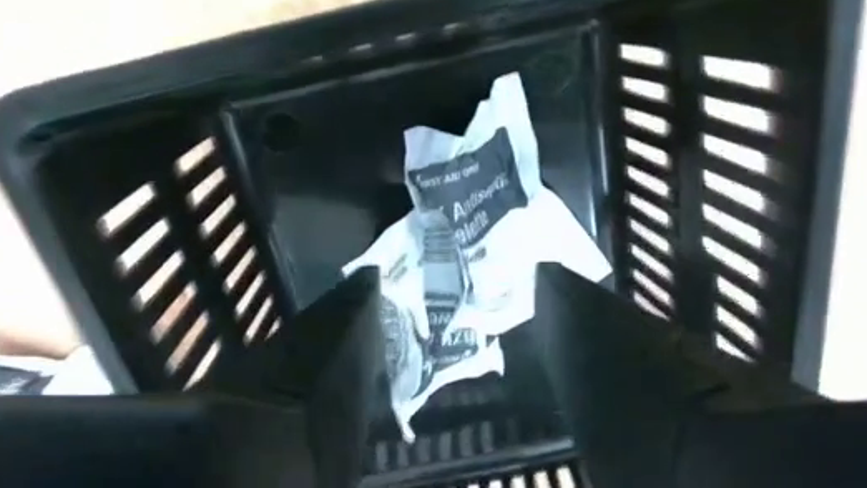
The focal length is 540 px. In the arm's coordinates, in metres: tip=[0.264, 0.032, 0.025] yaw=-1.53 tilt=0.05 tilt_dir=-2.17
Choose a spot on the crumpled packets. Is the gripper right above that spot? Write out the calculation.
Crumpled packets: at (444, 312)
Spot straight below the gripper: (448, 242)
Gap right in the picture ≈ 0.000 m
Gap up in the picture ≈ -0.019 m
Picture right, in the arm's axes = (cos(yaw), sin(yaw)) = (cos(-1.53), sin(-1.53)) = (0.041, -0.999)
Picture up, in the arm's axes = (-sin(yaw), cos(yaw)) = (0.999, 0.041)
Move = gap right × picture right + gap up × picture up = 0.000 × (0.041, -0.999) + (-0.019) × (0.999, 0.041) = (-0.019, -0.001) m
Goal = tip + move = (0.264, 0.032) + (-0.019, -0.001) = (0.245, 0.031) m
Length of the move = √((-0.019)² + (-0.001)²) = 0.019 m
Lined up (within 0.02 m)? 0.019 < 0.02, so yes
